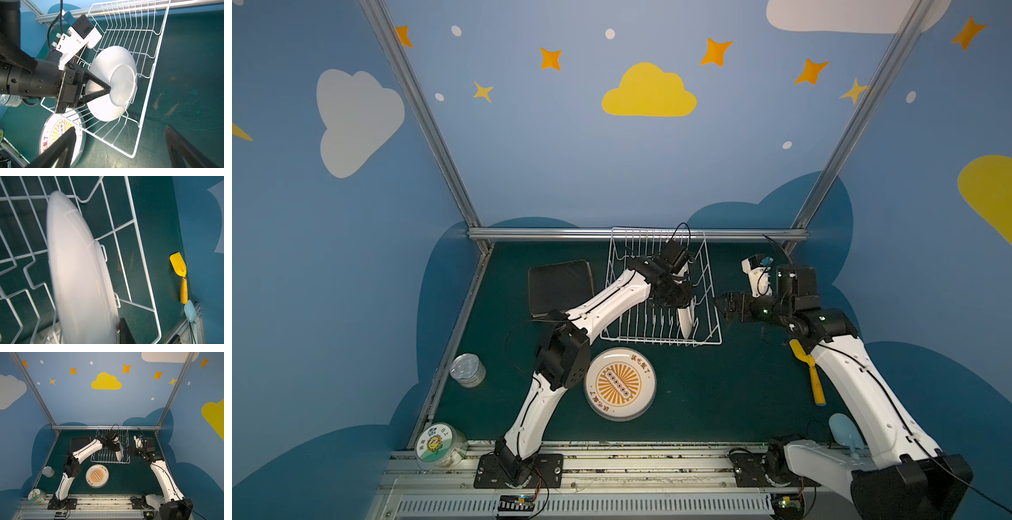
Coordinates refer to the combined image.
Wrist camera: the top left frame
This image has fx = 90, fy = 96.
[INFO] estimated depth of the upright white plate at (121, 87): 0.251m
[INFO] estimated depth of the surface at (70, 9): 0.558m
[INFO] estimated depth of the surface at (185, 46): 0.317m
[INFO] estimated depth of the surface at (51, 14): 0.614m
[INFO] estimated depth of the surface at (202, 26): 0.311m
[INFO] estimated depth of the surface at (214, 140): 0.232m
